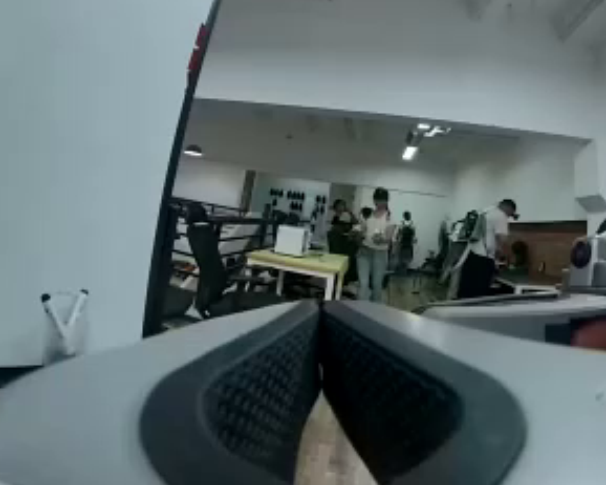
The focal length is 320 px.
The depth at the spot at column 315, row 150 is 14.0 ft.
The actual distance between the spot at column 558, row 215 and the spot at column 315, row 150 is close to 10.5 ft.
A string stretched from the spot at column 397, row 360 to the spot at column 313, row 11 would measure 11.0 ft.
In this image, the depth of the spot at column 355, row 61 is roughly 8.3 ft.
Seen from the camera, the spot at column 558, row 215 lies at a depth of 9.8 ft.
From where the picture was taken, the spot at column 313, row 11 is about 8.3 ft away.
From the camera's viewpoint, the closer of the spot at column 397, row 360 and the spot at column 462, row 173 is the spot at column 397, row 360.
